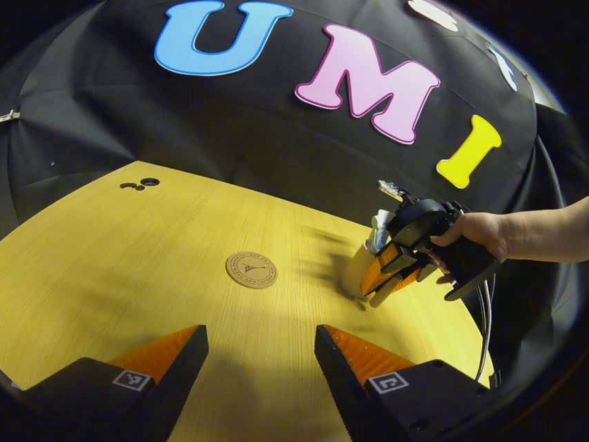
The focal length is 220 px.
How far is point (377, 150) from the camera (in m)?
0.52
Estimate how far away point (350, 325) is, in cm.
30.7
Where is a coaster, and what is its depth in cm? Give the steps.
Location: (251, 269)
Edges: (226, 270), (277, 270)
Span in pixels = 277 − 226 = 51 px
True span ≈ 8.8 cm
Distance from the camera = focal length × true span / span in pixels = 220 × 8.8 / 51 = 38.0 cm
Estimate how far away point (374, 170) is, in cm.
56.5
